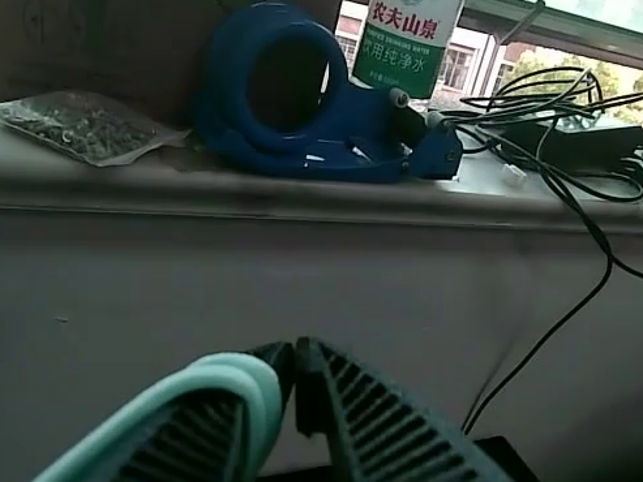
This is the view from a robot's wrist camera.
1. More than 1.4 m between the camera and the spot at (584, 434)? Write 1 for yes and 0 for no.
0
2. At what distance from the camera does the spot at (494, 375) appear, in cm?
55.6 cm
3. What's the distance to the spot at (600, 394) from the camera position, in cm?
62.4 cm
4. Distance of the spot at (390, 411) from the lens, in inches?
4.1 in
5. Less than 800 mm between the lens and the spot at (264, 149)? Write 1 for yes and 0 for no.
1
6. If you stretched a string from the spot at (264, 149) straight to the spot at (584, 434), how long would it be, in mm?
505 mm
